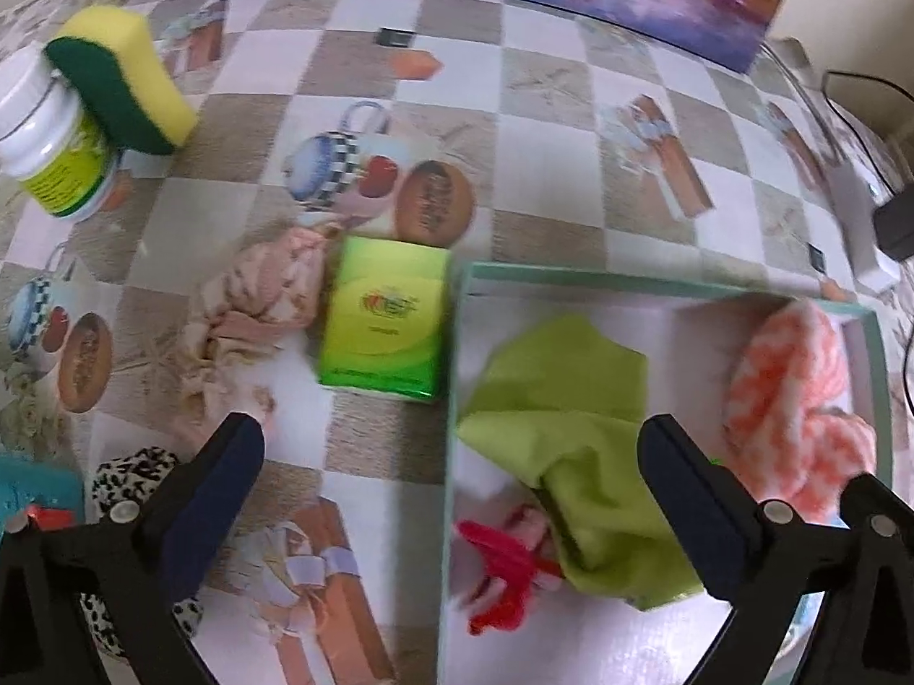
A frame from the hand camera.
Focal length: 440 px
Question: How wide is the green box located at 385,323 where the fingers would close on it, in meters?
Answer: 0.048 meters

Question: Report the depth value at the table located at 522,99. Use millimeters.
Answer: 251 millimeters

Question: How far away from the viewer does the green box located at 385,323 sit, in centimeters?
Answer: 17.2 centimeters

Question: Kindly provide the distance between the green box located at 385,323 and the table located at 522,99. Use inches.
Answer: 6.6 inches

